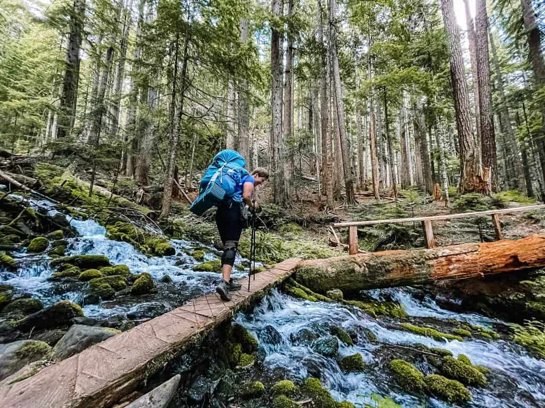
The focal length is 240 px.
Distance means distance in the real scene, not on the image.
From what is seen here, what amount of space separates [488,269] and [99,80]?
1063 inches

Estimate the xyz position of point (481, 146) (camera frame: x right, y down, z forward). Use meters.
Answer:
(9.73, -2.66, 11.31)

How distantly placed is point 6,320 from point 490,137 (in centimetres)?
1635

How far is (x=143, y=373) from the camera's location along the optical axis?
203 centimetres

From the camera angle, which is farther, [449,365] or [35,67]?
[35,67]

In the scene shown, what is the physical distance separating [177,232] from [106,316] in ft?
17.6

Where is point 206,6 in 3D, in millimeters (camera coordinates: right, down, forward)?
(-2244, -6768, 8312)

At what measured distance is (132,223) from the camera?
25.7ft

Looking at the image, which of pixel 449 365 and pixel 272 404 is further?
pixel 449 365

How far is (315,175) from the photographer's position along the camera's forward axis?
2598 cm

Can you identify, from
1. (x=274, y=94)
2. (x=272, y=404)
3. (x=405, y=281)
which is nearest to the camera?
(x=272, y=404)

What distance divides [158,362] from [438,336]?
4.18 meters

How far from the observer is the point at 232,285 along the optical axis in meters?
4.11

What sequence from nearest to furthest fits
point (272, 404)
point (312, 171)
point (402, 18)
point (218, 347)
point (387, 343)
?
point (272, 404) < point (218, 347) < point (387, 343) < point (402, 18) < point (312, 171)

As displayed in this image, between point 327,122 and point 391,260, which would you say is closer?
point 391,260

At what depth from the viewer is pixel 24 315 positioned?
3443 mm

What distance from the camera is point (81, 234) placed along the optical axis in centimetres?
672

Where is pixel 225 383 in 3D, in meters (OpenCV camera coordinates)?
(-0.51, 1.95, 2.64)

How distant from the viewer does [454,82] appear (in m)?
10.7

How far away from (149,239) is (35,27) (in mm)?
30191

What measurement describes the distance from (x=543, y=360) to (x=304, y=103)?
27.9 meters

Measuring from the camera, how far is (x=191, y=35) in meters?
8.65

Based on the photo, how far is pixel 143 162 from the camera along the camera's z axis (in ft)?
43.9
